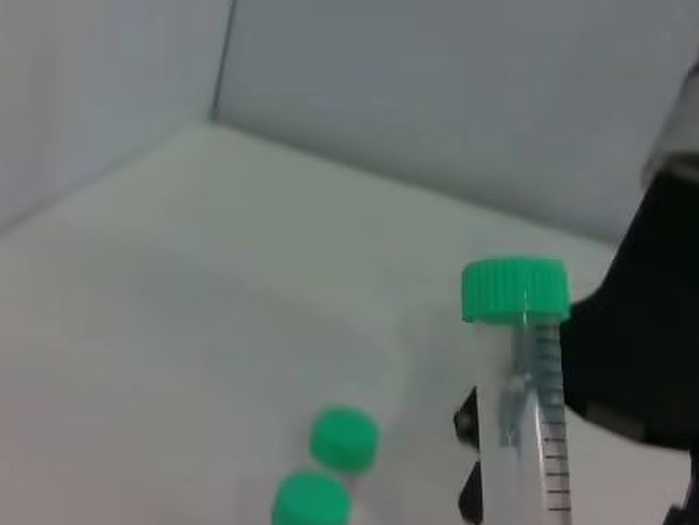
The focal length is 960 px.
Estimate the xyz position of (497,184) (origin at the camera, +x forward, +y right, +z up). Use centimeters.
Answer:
(82.7, 12.6, 6.7)

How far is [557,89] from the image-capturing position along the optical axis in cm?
78.2

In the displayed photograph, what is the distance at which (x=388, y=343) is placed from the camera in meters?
0.585

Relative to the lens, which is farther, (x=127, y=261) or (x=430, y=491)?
(x=127, y=261)

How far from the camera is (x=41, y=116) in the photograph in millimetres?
585

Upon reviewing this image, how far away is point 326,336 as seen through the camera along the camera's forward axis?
57.6 cm

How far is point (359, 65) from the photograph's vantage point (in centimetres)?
81.3

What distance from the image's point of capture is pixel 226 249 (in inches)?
25.34

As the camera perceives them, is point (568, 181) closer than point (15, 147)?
No

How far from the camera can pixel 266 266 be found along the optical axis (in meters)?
0.635

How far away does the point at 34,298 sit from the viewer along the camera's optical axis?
0.532m

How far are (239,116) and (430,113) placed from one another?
0.173m

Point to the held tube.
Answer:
[535, 464]

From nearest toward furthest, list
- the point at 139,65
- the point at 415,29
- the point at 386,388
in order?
1. the point at 386,388
2. the point at 139,65
3. the point at 415,29

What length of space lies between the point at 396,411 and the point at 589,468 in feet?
0.345

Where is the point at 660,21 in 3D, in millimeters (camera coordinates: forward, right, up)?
(743, 234, 183)

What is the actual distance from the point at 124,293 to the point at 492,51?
0.382 m

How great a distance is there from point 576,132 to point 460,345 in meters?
0.270
